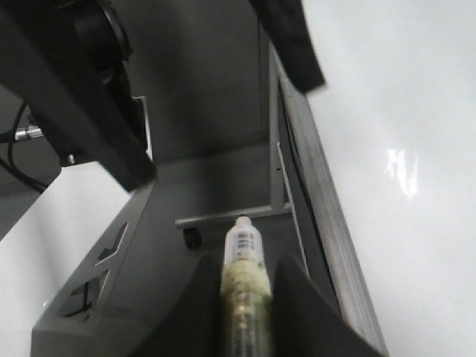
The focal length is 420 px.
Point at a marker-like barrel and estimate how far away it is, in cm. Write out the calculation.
Position in the image: (246, 273)
Endpoints: (222, 304), (271, 302)
Span in the image = sqrt((271 - 222)^2 + (304 - 302)^2) = 49 px
True span ≈ 1.1 cm
Depth = focal length * true span / span in the image = 420 * 1.1 / 49 = 9.4 cm
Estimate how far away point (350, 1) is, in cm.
38.8
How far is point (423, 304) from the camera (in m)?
0.237
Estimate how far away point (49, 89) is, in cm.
10.8
